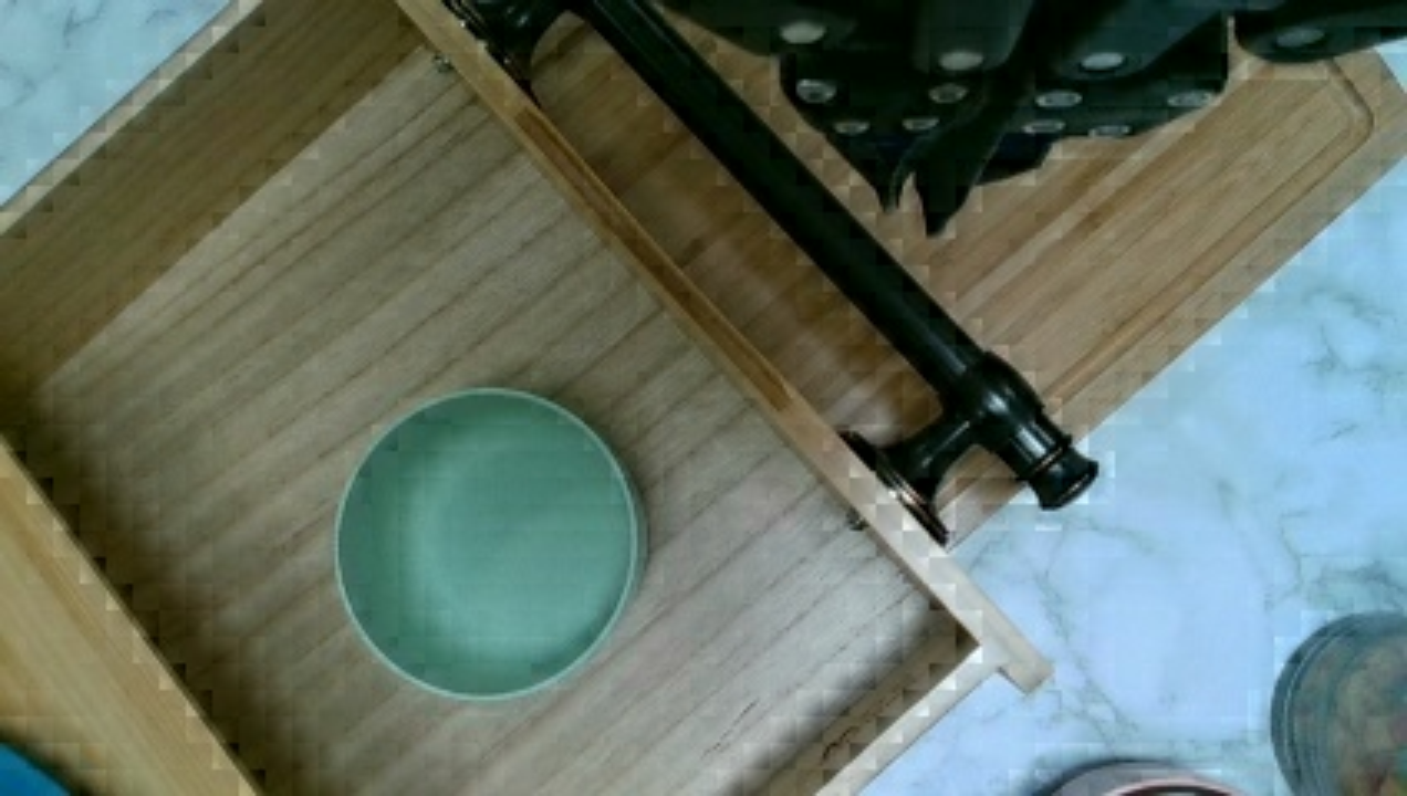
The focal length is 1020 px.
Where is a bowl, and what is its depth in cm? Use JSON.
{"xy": [489, 542], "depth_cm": 41.7}
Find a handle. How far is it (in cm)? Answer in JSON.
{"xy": [831, 250], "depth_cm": 36.7}
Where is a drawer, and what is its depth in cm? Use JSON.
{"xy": [200, 300], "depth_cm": 44.5}
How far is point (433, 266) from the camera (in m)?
0.439
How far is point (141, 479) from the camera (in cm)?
43.8
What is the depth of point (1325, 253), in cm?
43.4
